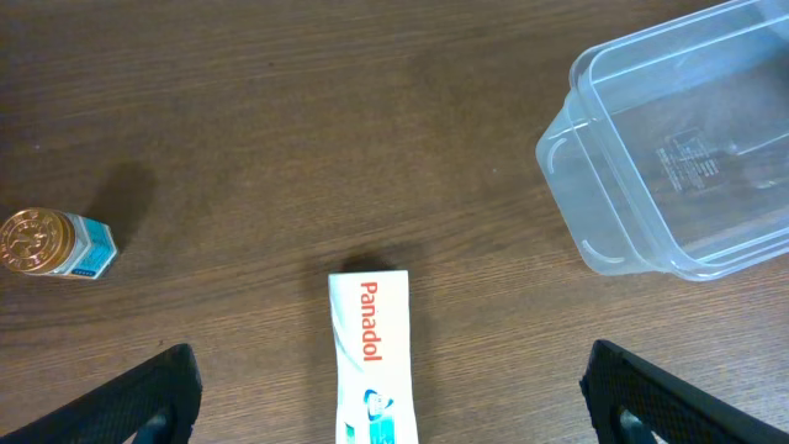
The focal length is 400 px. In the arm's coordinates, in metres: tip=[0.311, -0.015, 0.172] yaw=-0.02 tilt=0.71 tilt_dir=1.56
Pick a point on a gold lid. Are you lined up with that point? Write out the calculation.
Gold lid: at (37, 232)
Where the gripper would land, going straight down: (394, 343)
Error right in the image ≈ -0.208 m
Error up in the image ≈ 0.060 m
Image right, in the arm's axes = (cos(yaw), sin(yaw)) = (cos(-0.02), sin(-0.02)) = (1.000, -0.020)
Image up, in the arm's axes = (-sin(yaw), cos(yaw)) = (0.020, 1.000)
Move = error right × image right + error up × image up = -0.208 × (1.000, -0.020) + 0.060 × (0.020, 1.000) = (-0.207, 0.064) m
Goal = tip + move = (0.311, -0.015) + (-0.207, 0.064) = (0.104, 0.049) m
Distance to move = √((-0.207)² + 0.064²) = 0.217 m
Lined up (within 0.02 m)? 0.217 ≥ 0.02, so no
